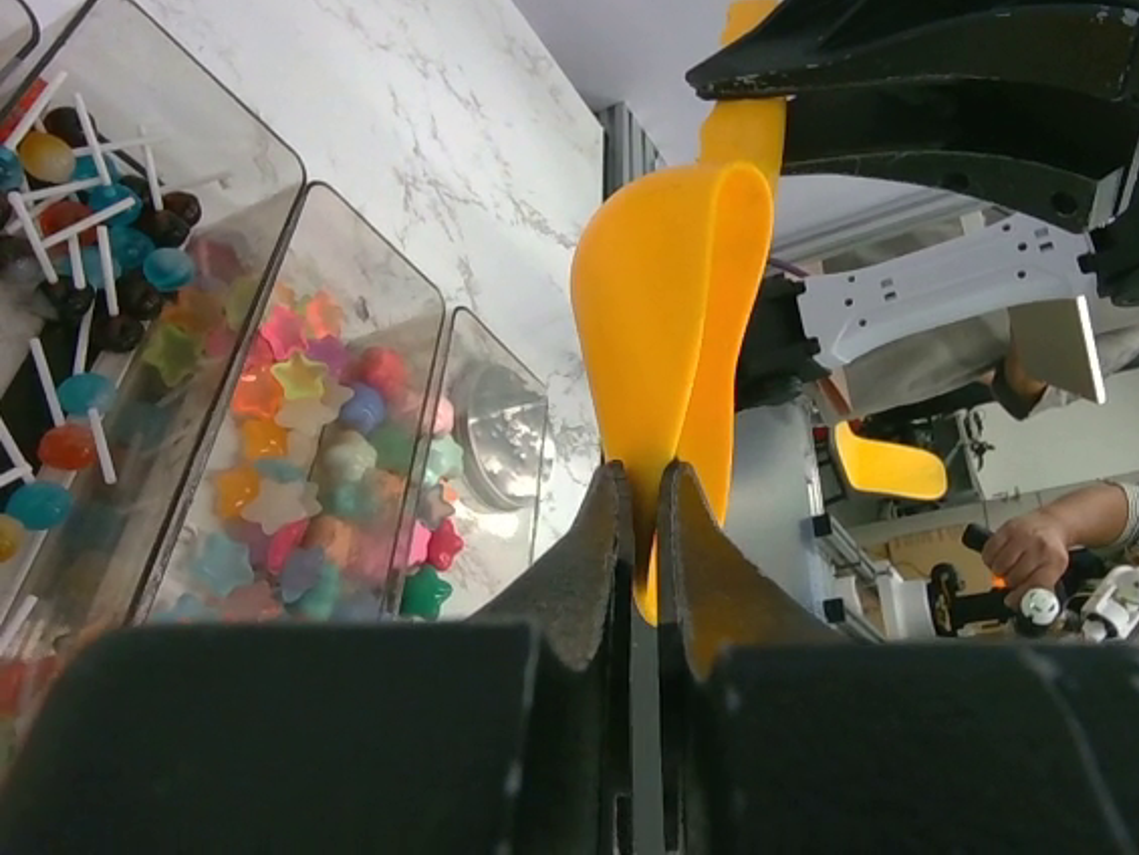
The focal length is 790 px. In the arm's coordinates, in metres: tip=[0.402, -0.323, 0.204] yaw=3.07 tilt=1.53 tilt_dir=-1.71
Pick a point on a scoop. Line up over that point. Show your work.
Scoop: pixel (678, 293)
Going straight down, the gripper lands at: (92, 622)
Error right in the picture ≈ -0.006 m, after correcting for the viewing angle (in raw pixels, the point is right of the landing spot)
Error up in the picture ≈ 0.036 m
Picture right, in the arm's axes = (cos(yaw), sin(yaw)) = (cos(3.07), sin(3.07)) = (-0.997, 0.072)
Picture up, in the arm's axes = (-sin(yaw), cos(yaw)) = (-0.072, -0.997)
Move = error right × picture right + error up × picture up = -0.006 × (-0.997, 0.072) + 0.036 × (-0.072, -0.997) = (0.003, -0.036) m
Target = tip + move = (0.402, -0.323) + (0.003, -0.036) = (0.405, -0.359) m
Distance to move = √(0.003² + (-0.036)²) = 0.036 m
Lined up already (within 0.02 m)? 0.036 ≥ 0.02, so no
